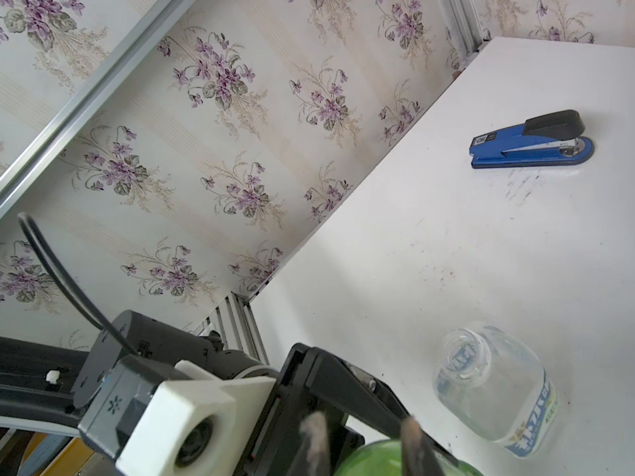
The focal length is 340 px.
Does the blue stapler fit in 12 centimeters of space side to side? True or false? true
